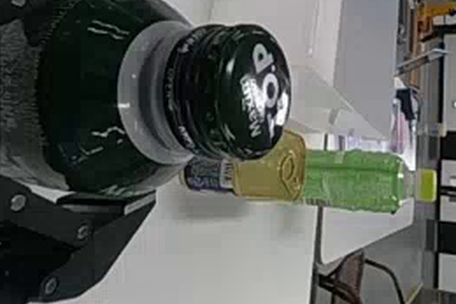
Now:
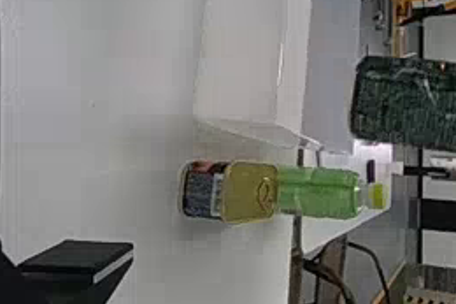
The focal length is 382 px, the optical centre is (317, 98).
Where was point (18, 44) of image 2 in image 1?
out of view
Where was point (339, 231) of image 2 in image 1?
[363, 241]
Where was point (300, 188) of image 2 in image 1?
[330, 173]
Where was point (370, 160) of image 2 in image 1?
hidden
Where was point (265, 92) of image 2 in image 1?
[298, 27]
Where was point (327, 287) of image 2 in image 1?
out of view
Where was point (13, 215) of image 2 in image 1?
out of view
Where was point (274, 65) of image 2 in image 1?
out of view
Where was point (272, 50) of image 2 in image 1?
out of view
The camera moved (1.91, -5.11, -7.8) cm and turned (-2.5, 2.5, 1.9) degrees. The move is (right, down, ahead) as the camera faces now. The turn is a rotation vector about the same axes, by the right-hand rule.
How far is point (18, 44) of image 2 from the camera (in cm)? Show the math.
In image 1: out of view, so can't triangulate
Depth by eye ~ 21.0 cm
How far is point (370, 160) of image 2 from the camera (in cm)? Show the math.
In image 1: hidden, so can't triangulate
Depth by eye ~ 151.2 cm
